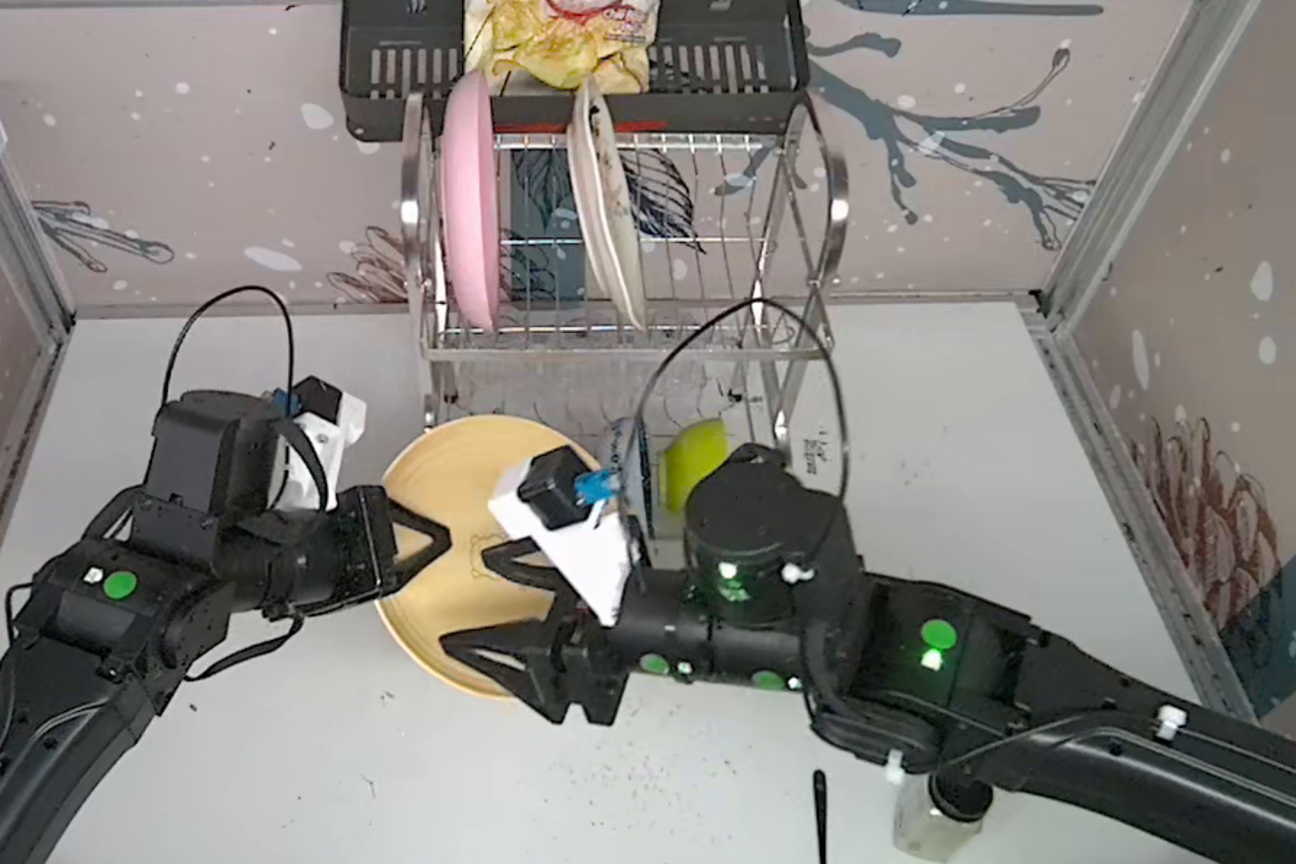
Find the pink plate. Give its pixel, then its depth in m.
(468, 161), 0.712 m
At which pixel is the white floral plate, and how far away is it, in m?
(608, 191), 0.885 m
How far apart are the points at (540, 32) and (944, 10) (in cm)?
41.3
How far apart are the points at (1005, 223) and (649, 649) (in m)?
0.888
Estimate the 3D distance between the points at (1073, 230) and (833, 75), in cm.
37.2
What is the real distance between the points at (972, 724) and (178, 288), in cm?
102.8
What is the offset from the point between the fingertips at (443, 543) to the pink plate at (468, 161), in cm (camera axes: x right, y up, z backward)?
1.8, 26.1, 1.8
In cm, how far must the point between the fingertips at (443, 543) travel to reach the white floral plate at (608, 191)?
34.1
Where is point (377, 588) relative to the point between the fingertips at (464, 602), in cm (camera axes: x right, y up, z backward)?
-5.1, 0.9, 0.0
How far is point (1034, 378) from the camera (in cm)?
118.4
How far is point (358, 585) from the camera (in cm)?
63.5
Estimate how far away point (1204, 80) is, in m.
1.016
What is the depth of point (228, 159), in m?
1.134
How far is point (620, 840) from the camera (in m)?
0.849
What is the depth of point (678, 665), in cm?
54.1
